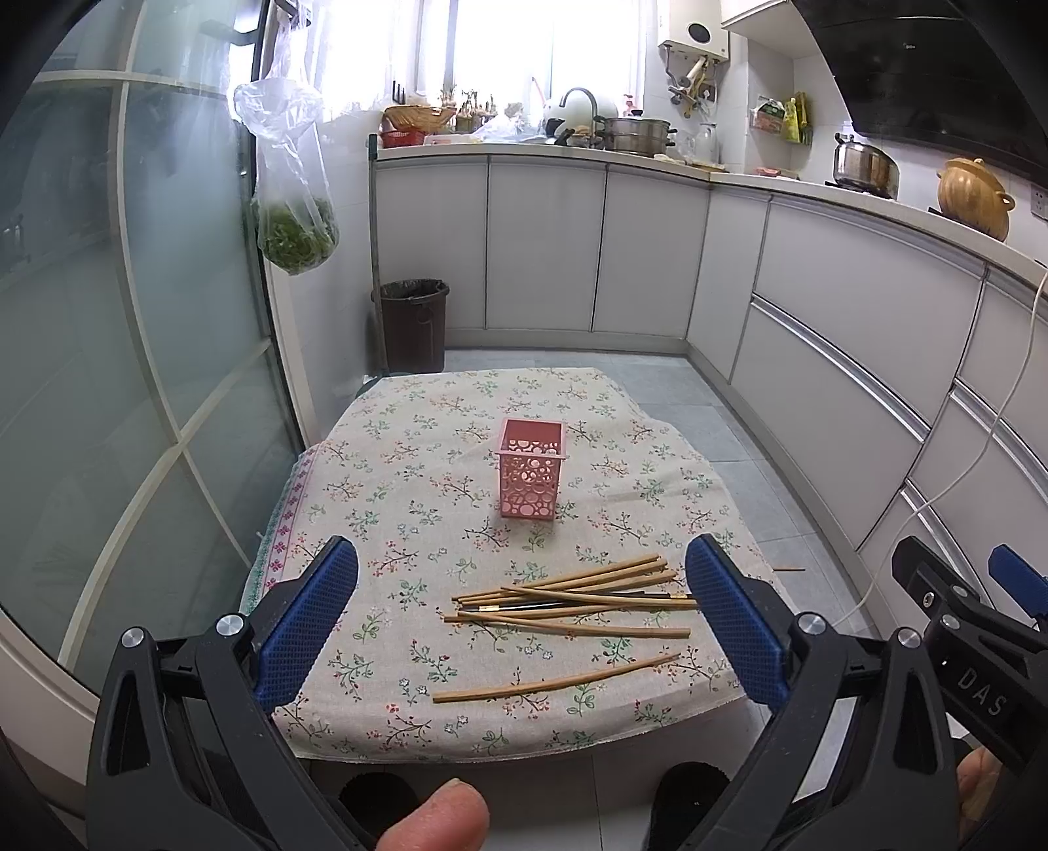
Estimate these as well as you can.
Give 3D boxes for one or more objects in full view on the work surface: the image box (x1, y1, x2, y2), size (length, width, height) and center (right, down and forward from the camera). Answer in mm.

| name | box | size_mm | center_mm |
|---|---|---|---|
| pink plastic basket | [496, 418, 566, 520] | [87, 81, 103] | [8, 55, 516] |

